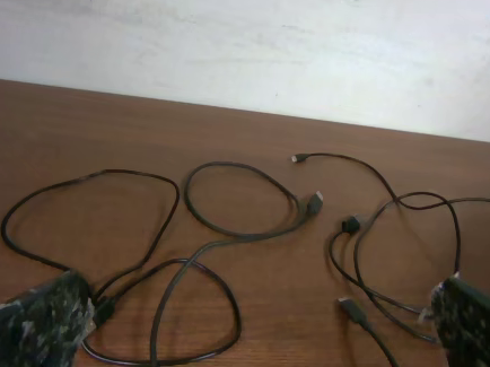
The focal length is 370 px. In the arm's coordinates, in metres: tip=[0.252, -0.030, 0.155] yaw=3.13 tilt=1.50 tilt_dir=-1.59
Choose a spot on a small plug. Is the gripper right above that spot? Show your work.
Small plug: pixel (348, 305)
Going straight down, the gripper lands: below the image
Gap right in the image ≈ 0.097 m
Gap up in the image ≈ 0.142 m
Image right, in the arm's axes = (cos(yaw), sin(yaw)) = (cos(3.13), sin(3.13)) = (-1.000, 0.012)
Image up, in the arm's axes = (-sin(yaw), cos(yaw)) = (-0.012, -1.000)
Move = gap right × image right + gap up × image up = 0.097 × (-1.000, 0.012) + 0.142 × (-0.012, -1.000) = (-0.099, -0.141) m
Target = tip + move = (0.252, -0.030) + (-0.099, -0.141) = (0.153, -0.171) m
Distance to move = √((-0.099)² + (-0.141)²) = 0.172 m
Lined up (within 0.02 m)? 0.172 ≥ 0.02, so no
